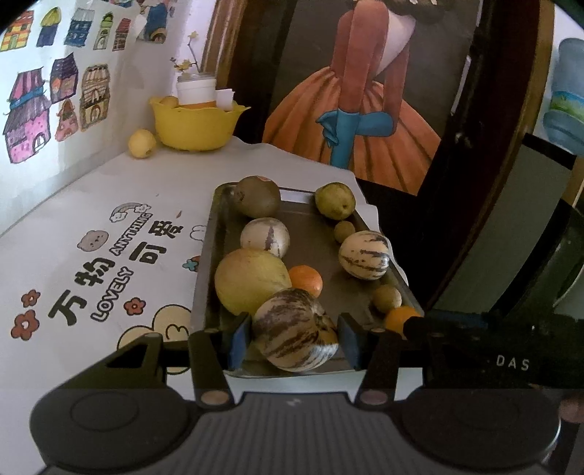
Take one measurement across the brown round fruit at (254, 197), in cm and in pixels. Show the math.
Real size ≈ 5.7 cm
Endpoints: (233, 197), (280, 197)
Size in pixels = 280 - 233 = 47 px
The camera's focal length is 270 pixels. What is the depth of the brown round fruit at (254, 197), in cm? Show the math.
Depth = focal length * real size / size in pixels = 270 * 5.7 / 47 = 32.7 cm
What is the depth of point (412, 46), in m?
0.614
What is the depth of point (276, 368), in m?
0.162
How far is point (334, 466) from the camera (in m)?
0.038
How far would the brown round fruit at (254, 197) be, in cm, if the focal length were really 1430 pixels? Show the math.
Depth = focal length * real size / size in pixels = 1430 * 5.7 / 47 = 173.4 cm
